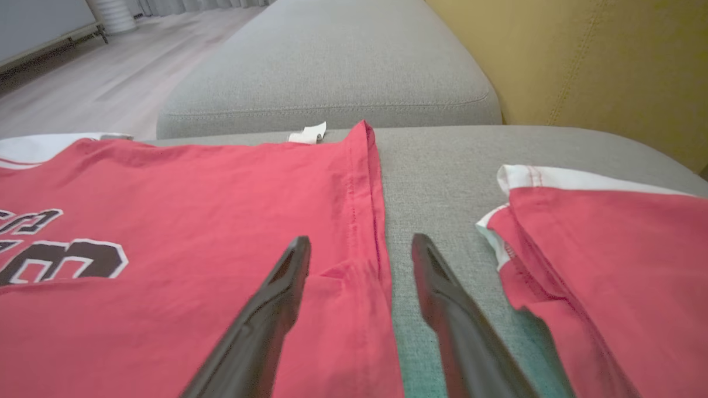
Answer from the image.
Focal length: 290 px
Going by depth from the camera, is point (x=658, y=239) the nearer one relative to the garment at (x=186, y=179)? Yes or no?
yes
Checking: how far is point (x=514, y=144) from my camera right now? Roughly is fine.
0.26 metres
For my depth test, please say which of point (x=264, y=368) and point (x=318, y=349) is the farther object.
point (x=318, y=349)
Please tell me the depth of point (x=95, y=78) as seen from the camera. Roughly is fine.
1.68 metres
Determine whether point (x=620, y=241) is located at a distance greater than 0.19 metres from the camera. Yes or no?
no
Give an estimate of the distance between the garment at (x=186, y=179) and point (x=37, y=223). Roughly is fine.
0.10 metres
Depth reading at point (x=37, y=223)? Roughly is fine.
0.19 metres
